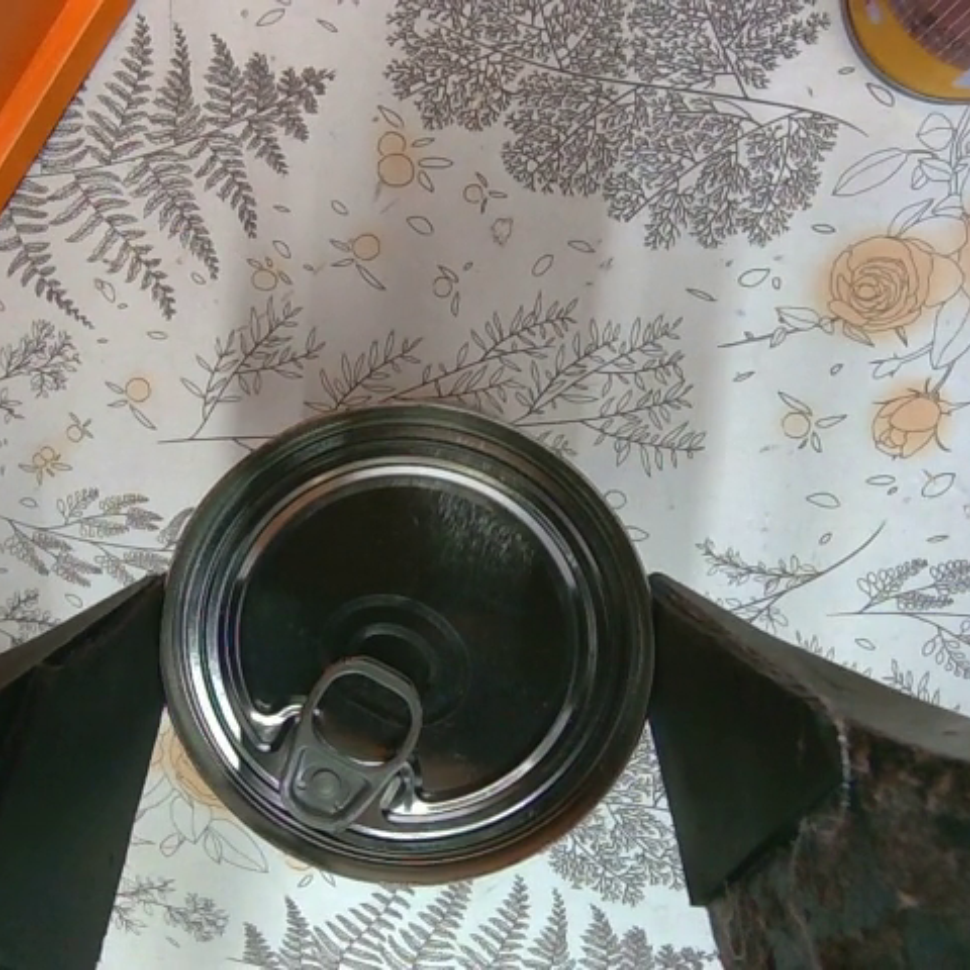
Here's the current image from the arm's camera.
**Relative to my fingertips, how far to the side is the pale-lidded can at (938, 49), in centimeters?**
Right by 12.8 cm

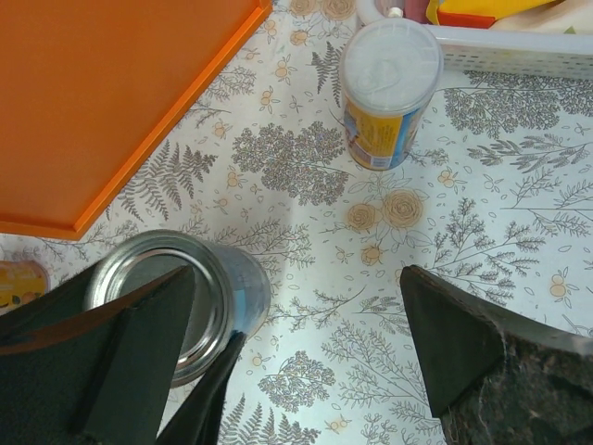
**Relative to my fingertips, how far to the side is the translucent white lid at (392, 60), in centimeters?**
Right by 5.9 cm

